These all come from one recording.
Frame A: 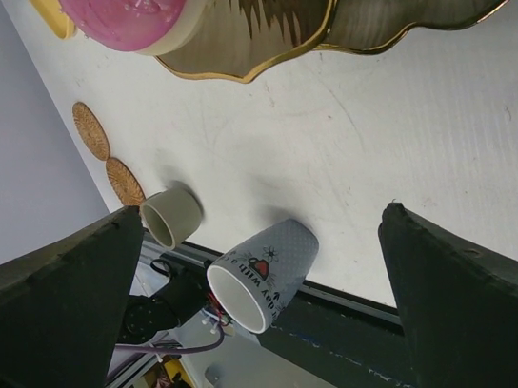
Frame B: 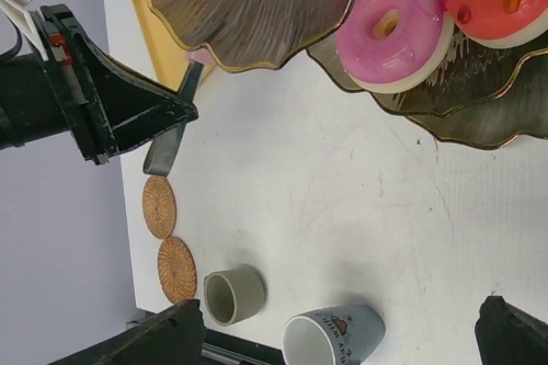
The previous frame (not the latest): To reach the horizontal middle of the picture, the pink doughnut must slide right.
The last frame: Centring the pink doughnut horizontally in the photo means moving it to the left.
